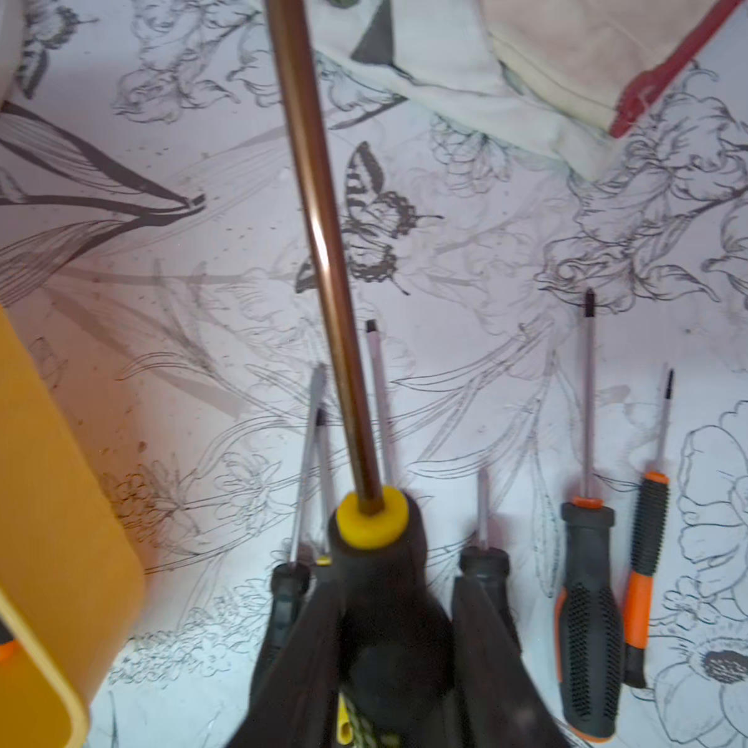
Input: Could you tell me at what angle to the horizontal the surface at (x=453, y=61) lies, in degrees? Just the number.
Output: 24
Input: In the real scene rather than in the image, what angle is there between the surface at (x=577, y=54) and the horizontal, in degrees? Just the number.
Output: 6
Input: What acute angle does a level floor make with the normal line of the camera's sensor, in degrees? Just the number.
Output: 80
